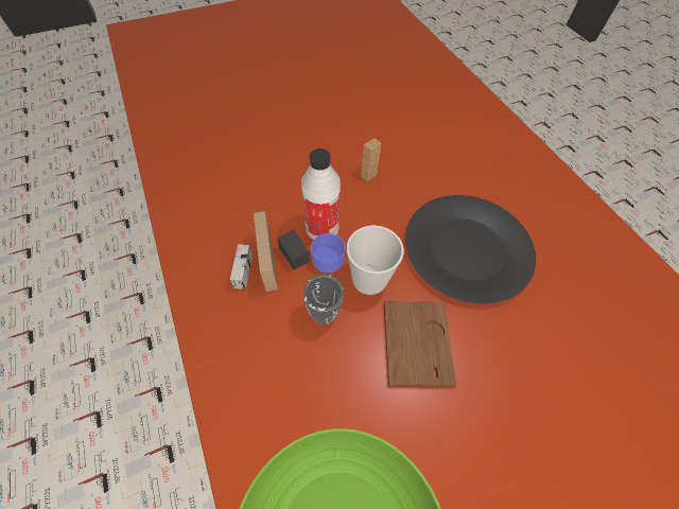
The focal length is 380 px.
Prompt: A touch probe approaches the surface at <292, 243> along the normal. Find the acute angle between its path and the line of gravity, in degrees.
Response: roughly 0 degrees

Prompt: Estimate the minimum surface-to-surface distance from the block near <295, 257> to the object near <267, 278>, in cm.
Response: roughly 1.2 cm

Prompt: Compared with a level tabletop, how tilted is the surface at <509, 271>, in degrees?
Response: roughly 16 degrees

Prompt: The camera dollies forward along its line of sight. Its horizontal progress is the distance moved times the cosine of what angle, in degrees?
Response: roughly 58 degrees

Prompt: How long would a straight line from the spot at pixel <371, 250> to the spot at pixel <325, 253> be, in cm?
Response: roughly 8.6 cm

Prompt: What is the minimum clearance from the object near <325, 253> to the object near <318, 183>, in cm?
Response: roughly 0.8 cm

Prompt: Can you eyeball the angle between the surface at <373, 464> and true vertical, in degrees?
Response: roughly 52 degrees

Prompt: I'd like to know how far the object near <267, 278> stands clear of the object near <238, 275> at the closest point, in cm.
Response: roughly 1.6 cm

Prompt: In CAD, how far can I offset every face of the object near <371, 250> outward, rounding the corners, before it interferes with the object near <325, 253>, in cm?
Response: roughly 1.7 cm

